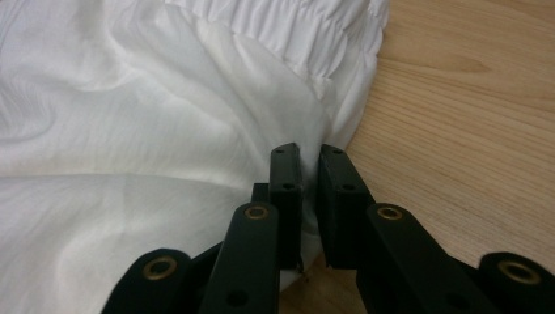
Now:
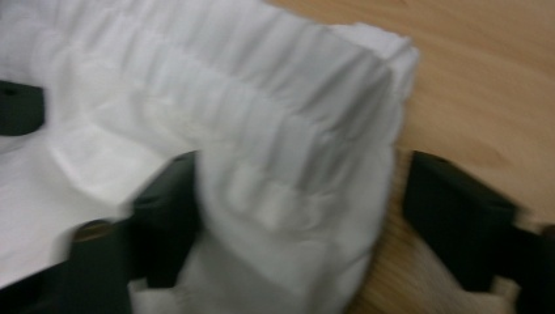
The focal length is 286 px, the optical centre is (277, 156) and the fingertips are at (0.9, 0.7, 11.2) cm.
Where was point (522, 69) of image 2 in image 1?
[496, 7]
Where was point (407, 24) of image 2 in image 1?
out of view
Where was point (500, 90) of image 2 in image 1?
[479, 22]
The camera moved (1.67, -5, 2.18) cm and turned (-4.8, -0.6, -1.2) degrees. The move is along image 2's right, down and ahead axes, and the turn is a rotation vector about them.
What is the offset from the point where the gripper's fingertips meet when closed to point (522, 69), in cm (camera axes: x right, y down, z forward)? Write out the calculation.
Match in image 1: (496, 7)
Lens distortion: small
Without the rotation = (496, 7) rotated by (4.8, 0.6, 1.2) degrees = (515, -21)
Shift in y = -21 - 69 = -90 px
Pixels from centre = -21 - 156 = -177 px
Depth = (focal length * move down - pixels from centre * move ahead) / shift = (286 * (-5) - (-177) * 2.18) / (-90) = (-1430 - (-385.86)) / (-90) = -1044.14 / (-90) = 11.6 cm
Right of the camera ≈ 10.1 cm
Down from the camera ≈ -3.6 cm
Offset = (right, down, depth) - fingertips = (10.1, -3.6, 11.6) - (0.9, 0.7, 11.2) = (9.2, -4.3, 0.4) cm
Would closing now pinch that exact spot? no
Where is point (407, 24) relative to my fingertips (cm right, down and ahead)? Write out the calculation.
Match in image 1: out of view, so can't triangulate
Depth ≈ 13.7 cm
Right of the camera = (x - centre x) * depth / focal length = (407 - 277) * 13.7 / 286 = 6.2 cm
Down from the camera = (y - centre y) * depth / focal length = (24 - 156) * 13.7 / 286 = -6.3 cm
Offset = (right, down, depth) - fingertips = (6.2, -6.3, 13.7) - (0.9, 0.7, 11.2) = (5.3, -7.0, 2.5) cm
Would closing now pinch that exact spot? no
